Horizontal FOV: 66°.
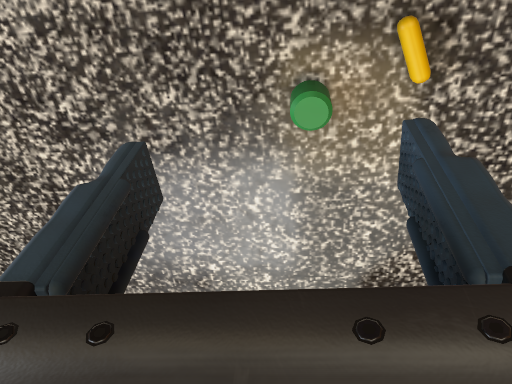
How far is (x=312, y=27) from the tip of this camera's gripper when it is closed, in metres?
0.251

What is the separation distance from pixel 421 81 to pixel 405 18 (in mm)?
58

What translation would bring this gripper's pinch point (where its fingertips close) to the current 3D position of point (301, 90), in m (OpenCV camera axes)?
(0.036, -0.084, 0.216)

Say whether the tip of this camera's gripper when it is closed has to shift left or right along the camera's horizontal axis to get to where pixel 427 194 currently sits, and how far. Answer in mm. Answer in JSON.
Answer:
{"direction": "right", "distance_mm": 39}

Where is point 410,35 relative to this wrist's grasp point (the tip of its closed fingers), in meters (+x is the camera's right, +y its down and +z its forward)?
(0.127, -0.123, 0.185)

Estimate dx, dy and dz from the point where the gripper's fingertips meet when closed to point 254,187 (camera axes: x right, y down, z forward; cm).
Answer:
(-0.8, 0.6, 30.9)

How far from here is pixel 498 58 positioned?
1.179 ft

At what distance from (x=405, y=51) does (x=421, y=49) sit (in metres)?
0.013

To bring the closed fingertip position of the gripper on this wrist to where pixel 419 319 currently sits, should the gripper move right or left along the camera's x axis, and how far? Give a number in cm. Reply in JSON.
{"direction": "right", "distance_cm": 1.8}

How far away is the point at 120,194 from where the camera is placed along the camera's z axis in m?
0.124

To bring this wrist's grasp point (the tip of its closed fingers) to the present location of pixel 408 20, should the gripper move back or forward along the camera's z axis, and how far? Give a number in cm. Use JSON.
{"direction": "forward", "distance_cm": 18.1}

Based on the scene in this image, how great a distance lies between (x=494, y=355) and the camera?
0.053 metres

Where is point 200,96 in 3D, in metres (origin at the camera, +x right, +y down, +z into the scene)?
(-0.057, -0.098, 0.403)

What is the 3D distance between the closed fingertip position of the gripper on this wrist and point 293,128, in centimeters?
27.0

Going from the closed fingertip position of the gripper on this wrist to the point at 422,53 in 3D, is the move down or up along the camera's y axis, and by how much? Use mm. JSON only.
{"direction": "up", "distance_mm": 111}

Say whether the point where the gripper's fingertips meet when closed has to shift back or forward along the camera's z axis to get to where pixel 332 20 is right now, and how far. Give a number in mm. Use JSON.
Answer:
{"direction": "forward", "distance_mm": 200}

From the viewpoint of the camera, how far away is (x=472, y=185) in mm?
101

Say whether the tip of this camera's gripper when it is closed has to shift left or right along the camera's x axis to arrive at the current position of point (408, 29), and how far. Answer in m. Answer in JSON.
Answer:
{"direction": "right", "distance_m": 0.124}

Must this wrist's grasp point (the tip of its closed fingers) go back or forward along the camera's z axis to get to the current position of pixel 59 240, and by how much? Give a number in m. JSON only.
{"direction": "back", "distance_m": 0.049}

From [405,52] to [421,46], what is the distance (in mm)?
14
